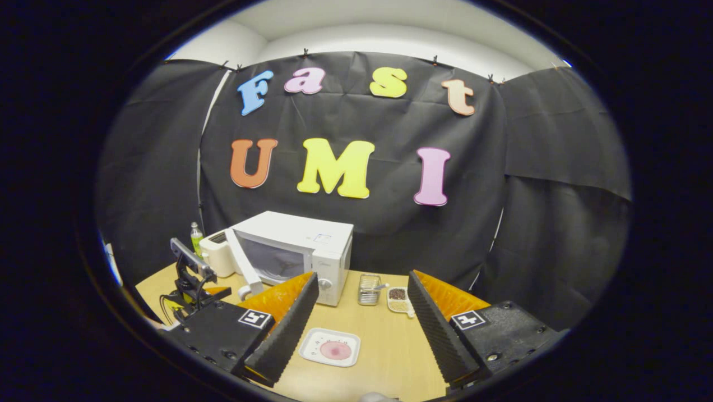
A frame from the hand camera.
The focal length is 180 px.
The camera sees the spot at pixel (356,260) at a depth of 90.1 cm.
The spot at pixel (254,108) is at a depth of 74.9 cm.
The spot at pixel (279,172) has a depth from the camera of 84.9 cm.
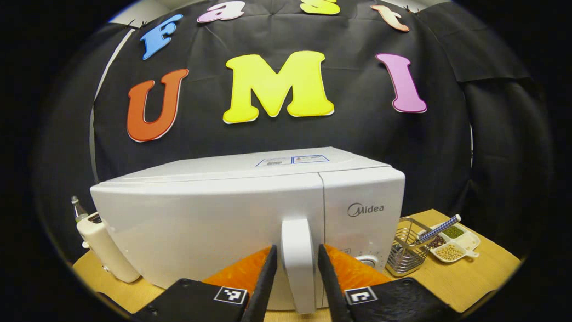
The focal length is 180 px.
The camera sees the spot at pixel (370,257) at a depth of 12.3 cm.
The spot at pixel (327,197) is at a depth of 11.8 cm.
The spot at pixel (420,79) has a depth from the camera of 48.7 cm.
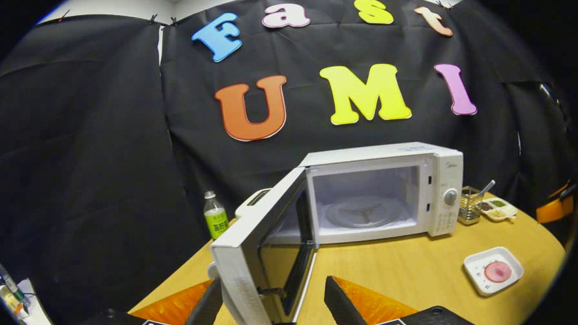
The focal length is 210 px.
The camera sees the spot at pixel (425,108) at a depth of 73.0 cm.
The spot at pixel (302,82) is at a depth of 81.1 cm.
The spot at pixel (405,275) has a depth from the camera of 31.2 cm.
